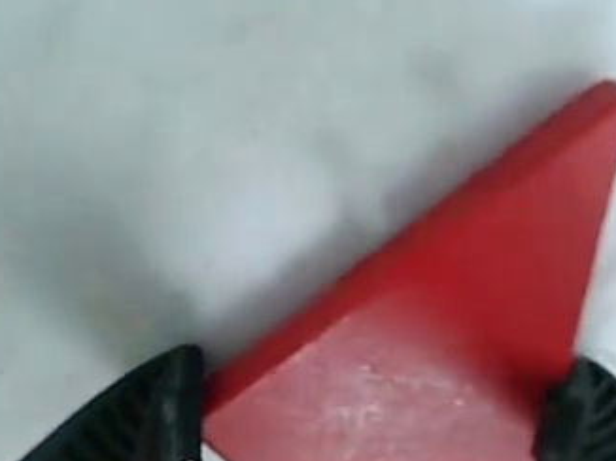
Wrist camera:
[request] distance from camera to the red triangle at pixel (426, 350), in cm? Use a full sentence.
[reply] The distance between the lens and the red triangle at pixel (426, 350) is 11.0 centimetres.
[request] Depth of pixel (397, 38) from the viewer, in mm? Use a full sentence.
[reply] The estimated depth of pixel (397, 38) from the camera is 94 millimetres.
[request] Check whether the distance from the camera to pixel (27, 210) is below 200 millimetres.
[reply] Yes.
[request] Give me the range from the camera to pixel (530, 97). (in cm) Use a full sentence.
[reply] Pixel (530, 97) lies at roughly 9.7 centimetres from the camera.
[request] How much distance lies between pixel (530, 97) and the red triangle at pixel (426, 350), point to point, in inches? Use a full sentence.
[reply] The 3D distance between pixel (530, 97) and the red triangle at pixel (426, 350) comes to 1.4 inches.
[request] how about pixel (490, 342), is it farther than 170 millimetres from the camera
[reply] No.
